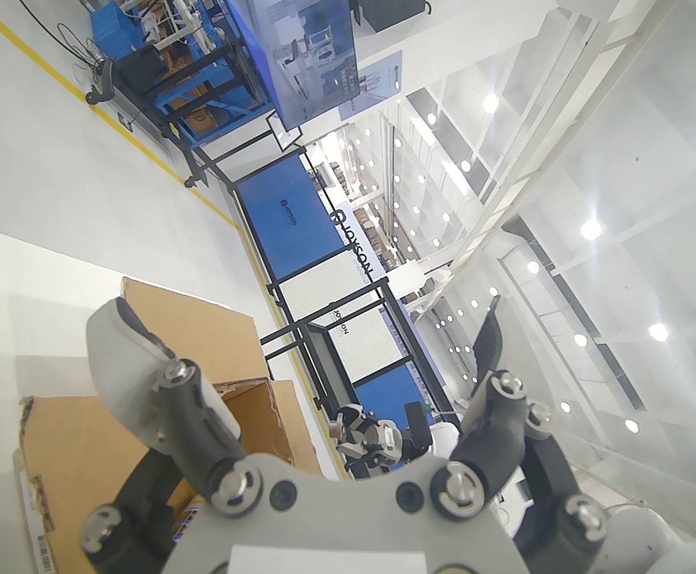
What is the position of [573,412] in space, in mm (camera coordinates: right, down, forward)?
(4015, 2241, 5084)

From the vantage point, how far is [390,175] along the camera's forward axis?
5.549 metres

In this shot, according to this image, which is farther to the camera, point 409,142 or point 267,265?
point 409,142

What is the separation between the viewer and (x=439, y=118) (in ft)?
16.181

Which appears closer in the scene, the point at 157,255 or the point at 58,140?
the point at 58,140

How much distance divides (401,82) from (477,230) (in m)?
2.790

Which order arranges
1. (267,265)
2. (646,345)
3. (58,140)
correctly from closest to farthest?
(58,140)
(267,265)
(646,345)

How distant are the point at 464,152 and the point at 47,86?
17.146 feet

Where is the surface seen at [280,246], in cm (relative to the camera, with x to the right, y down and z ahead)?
(-81.3, -49.0, 355.7)

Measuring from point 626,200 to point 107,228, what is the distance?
5930mm

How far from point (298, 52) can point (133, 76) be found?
1.198m

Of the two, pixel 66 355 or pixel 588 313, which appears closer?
pixel 66 355

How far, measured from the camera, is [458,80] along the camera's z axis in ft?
14.873

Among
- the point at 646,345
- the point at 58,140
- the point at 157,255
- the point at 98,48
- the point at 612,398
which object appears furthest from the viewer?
the point at 612,398

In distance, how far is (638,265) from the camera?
411.6 centimetres

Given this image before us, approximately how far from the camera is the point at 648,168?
3.775 m

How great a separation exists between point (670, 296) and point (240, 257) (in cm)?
568.9

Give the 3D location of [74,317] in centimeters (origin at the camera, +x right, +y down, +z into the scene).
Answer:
(-38.6, 4.3, 40.0)

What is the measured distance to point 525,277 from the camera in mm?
5358

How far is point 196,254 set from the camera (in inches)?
87.45

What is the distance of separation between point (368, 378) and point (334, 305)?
2214 mm

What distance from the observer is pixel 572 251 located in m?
4.795

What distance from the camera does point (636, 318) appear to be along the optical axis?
14.173ft
